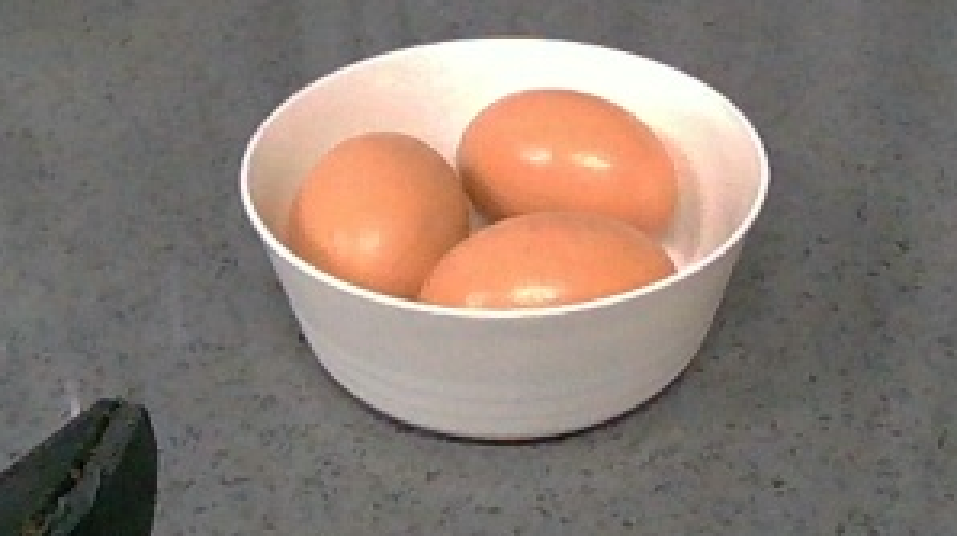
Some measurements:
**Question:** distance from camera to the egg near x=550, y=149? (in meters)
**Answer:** roughly 0.310 m

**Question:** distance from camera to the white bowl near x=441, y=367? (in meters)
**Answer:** roughly 0.256 m

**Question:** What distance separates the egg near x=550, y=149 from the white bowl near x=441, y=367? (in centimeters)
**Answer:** roughly 7.3 cm

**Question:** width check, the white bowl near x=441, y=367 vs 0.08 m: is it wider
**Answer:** yes

